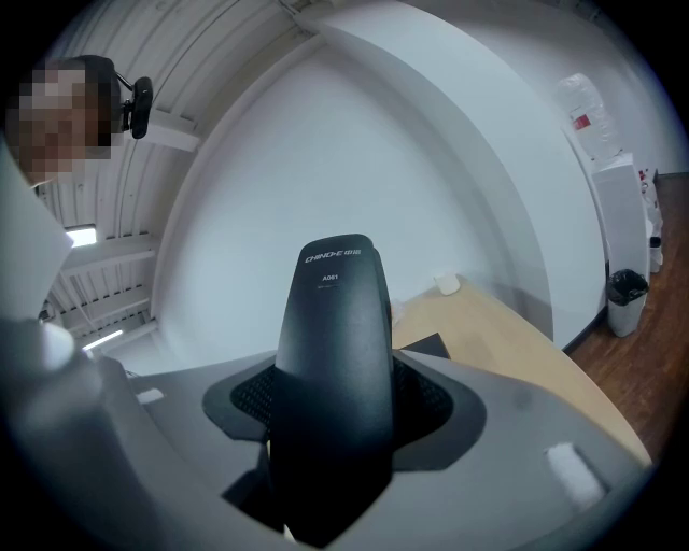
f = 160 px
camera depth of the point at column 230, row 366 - 6.9 centimeters.
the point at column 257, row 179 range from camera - 92.8 centimeters.
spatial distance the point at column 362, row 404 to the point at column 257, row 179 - 126.3 centimeters.
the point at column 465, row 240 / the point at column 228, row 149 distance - 177.8 centimeters.
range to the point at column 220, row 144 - 95.0 centimeters.
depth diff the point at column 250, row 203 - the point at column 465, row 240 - 24.6 centimeters.
